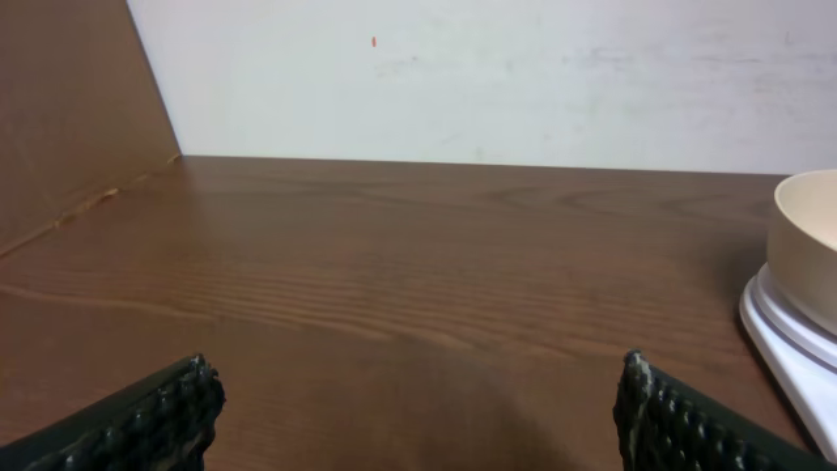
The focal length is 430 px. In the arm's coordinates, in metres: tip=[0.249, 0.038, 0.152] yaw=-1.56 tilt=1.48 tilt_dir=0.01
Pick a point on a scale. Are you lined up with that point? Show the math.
Scale: at (794, 344)
Going straight down, the gripper lands: below the image
Offset right in the image: about 0.234 m
Offset up in the image: about 0.131 m
Image right, in the arm's axes = (cos(yaw), sin(yaw)) = (cos(-1.56), sin(-1.56)) = (0.011, -1.000)
Image up, in the arm's axes = (-sin(yaw), cos(yaw)) = (1.000, 0.011)
Move = offset right * image right + offset up * image up = 0.234 * (0.011, -1.000) + 0.131 * (1.000, 0.011) = (0.134, -0.233) m
New position = tip + move = (0.249, 0.038) + (0.134, -0.233) = (0.383, -0.195) m
Distance to move = sqrt(0.134^2 + (-0.233)^2) = 0.269 m
Lined up (within 0.02 m)? 0.269 >= 0.02, so no
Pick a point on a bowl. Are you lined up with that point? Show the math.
Bowl: at (803, 230)
Going straight down, the gripper lands: below the image
Offset right in the image: about 0.219 m
Offset up in the image: about 0.146 m
Image right, in the arm's axes = (cos(yaw), sin(yaw)) = (cos(-1.56), sin(-1.56)) = (0.011, -1.000)
Image up, in the arm's axes = (-sin(yaw), cos(yaw)) = (1.000, 0.011)
Move = offset right * image right + offset up * image up = 0.219 * (0.011, -1.000) + 0.146 * (1.000, 0.011) = (0.148, -0.217) m
New position = tip + move = (0.249, 0.038) + (0.148, -0.217) = (0.397, -0.179) m
Distance to move = sqrt(0.148^2 + (-0.217)^2) = 0.263 m
Lined up (within 0.02 m)? 0.263 >= 0.02, so no
